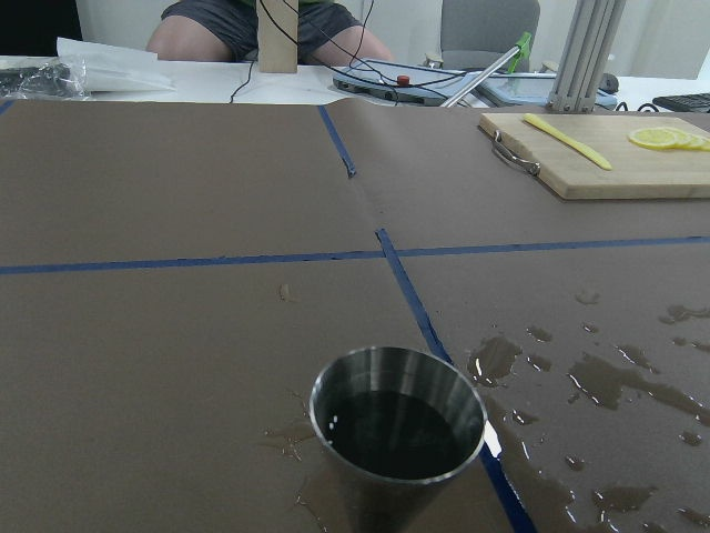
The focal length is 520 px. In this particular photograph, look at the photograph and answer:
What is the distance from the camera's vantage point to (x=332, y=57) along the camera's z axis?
149.2cm

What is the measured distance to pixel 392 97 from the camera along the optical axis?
3.735ft

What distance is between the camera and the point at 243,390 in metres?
0.292

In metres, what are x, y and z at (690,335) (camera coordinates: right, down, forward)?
(0.238, 0.047, 0.365)

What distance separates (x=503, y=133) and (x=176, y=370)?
51.5 centimetres

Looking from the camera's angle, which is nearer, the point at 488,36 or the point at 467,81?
the point at 467,81

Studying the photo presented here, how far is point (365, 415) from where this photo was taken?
182 mm

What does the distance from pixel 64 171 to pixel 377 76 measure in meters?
0.834

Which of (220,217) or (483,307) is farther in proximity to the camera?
(220,217)

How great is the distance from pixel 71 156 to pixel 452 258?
40.3 centimetres

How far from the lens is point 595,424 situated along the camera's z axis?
0.955ft

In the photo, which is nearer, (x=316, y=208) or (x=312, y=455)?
(x=312, y=455)

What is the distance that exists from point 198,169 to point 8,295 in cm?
23.2

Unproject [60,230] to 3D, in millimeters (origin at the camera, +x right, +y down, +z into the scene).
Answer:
(-237, -31, 414)

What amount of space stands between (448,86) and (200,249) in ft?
3.049

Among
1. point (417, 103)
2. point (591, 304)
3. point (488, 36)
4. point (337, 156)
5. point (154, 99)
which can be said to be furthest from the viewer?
point (488, 36)

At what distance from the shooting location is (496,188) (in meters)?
0.549

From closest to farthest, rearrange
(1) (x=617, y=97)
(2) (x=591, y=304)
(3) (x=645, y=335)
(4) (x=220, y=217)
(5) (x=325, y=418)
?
(5) (x=325, y=418)
(3) (x=645, y=335)
(2) (x=591, y=304)
(4) (x=220, y=217)
(1) (x=617, y=97)

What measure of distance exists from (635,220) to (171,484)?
47.7cm

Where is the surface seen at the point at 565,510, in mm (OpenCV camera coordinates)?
(100, 115, 246)

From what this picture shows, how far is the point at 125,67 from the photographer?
1.051 metres

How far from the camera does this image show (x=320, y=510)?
0.236 meters

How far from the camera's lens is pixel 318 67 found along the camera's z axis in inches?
53.15
